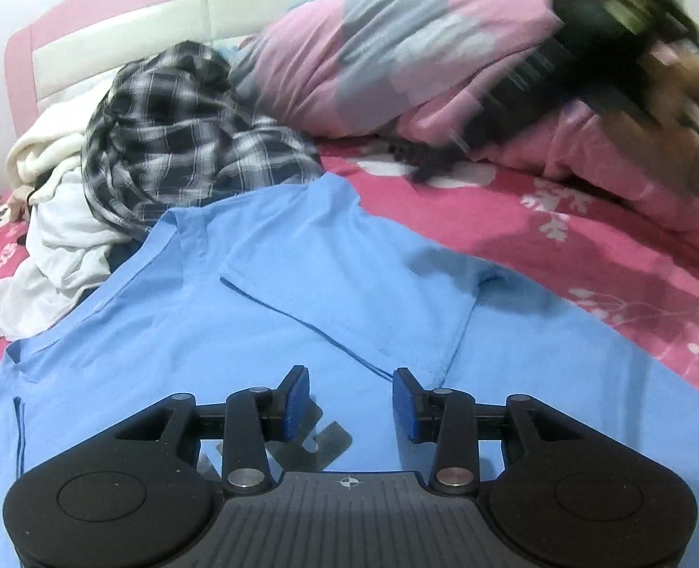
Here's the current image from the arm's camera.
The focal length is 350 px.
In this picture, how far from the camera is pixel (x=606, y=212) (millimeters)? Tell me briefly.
In camera coordinates, pixel (x=606, y=212) has a depth of 297mm.
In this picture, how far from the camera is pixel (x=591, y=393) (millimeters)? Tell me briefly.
In camera coordinates, pixel (x=591, y=393) has a depth of 156mm.
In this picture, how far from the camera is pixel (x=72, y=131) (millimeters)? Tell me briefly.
In camera coordinates, pixel (x=72, y=131) has a depth of 365mm.
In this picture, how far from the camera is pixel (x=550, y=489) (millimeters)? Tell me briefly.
In camera coordinates, pixel (x=550, y=489) has a depth of 50mm.
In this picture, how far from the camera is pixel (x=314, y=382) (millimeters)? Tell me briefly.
In camera coordinates, pixel (x=314, y=382) has a depth of 181mm.
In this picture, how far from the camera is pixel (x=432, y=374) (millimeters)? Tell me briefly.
In camera coordinates, pixel (x=432, y=374) has a depth of 176mm.
